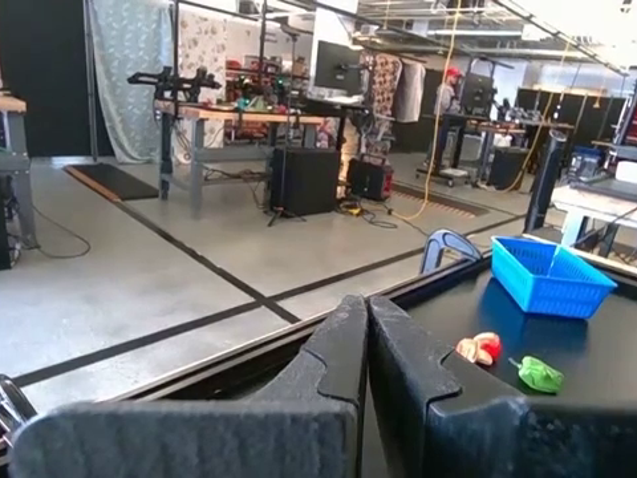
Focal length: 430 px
In this image, the depth of the point at x=260, y=205 is roughly 13 feet.
The point at x=154, y=223 is at a depth of 11 feet.
The camera is separated from the point at x=323, y=199 by 13 feet.
Out of the point at x=214, y=140 and the point at x=401, y=32, closest to the camera is the point at x=214, y=140.
The range from the camera to the point at x=288, y=246 is 10 feet.
The depth of the point at x=333, y=35 is 14 feet.
